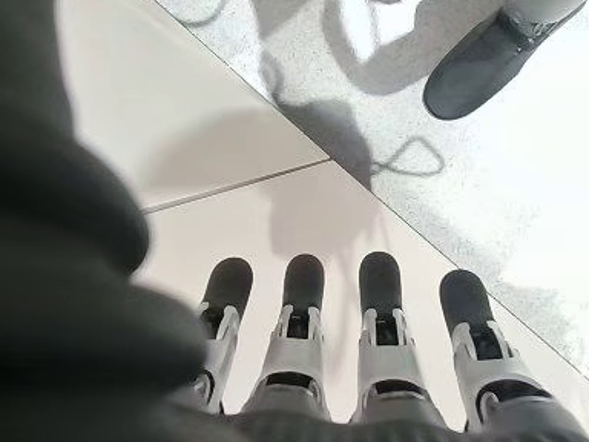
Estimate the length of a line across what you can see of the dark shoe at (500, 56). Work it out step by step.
Real size ≈ 6.3 cm
Opposite edges: (473, 29), (517, 73)
Size in pixels = √((517 − 473)² + (73 − 29)²) = 62 px
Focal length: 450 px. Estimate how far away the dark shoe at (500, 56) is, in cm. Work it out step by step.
Depth = focal length × real size / size in pixels = 450 × 6.3 / 62 = 45.7 cm
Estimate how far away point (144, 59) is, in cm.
34.8
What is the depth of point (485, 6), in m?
0.480
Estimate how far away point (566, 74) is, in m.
0.482
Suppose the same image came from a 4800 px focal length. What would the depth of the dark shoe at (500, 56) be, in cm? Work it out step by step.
Depth = focal length × real size / size in pixels = 4800 × 6.3 / 62 = 487.7 cm
